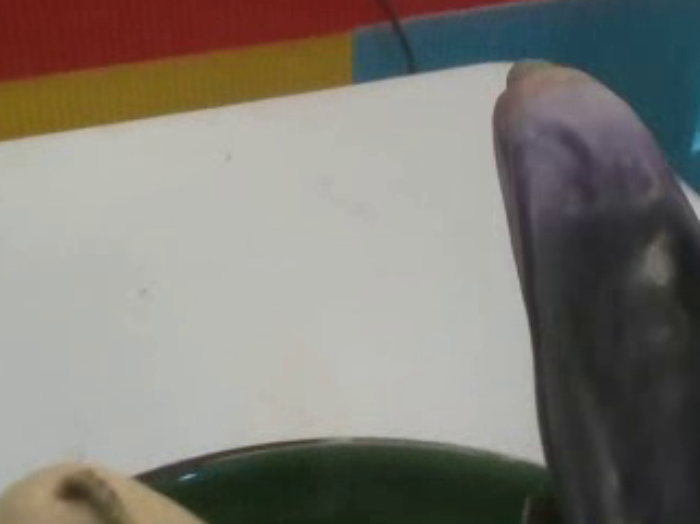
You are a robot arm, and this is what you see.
> At what distance from the camera does the green plate at pixel (357,503) appear (inches)? Answer in JSON.
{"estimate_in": 13.1}
> From where the camera is, is the point at (266,405) the more distant one compared to the point at (505,51)? Answer in JSON.
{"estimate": false}
> Guess how far the point at (153,164) is from the lens. Measure in inches. Answer in JSON.
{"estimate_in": 20.8}
> The point at (33,283) or the point at (605,79): which one is farther away from the camera? Answer in JSON.
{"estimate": "point at (605,79)"}
